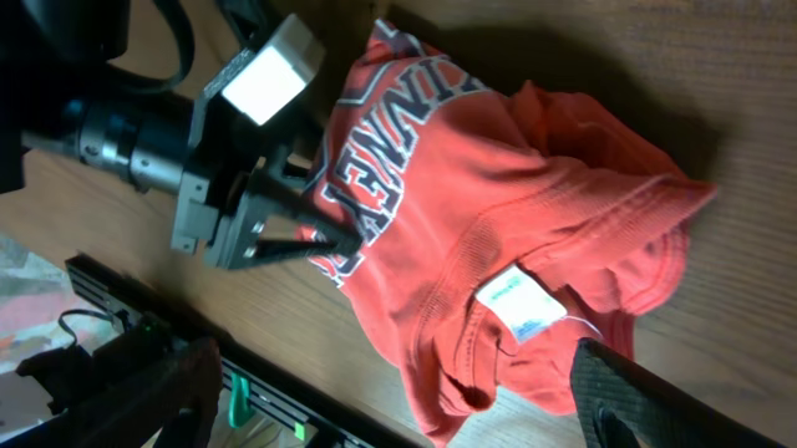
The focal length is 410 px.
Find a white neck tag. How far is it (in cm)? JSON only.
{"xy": [513, 296], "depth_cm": 19.8}
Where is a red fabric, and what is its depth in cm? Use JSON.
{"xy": [538, 188], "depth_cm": 17.6}
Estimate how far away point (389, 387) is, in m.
0.369
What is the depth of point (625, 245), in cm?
17.2
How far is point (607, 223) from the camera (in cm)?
17.1
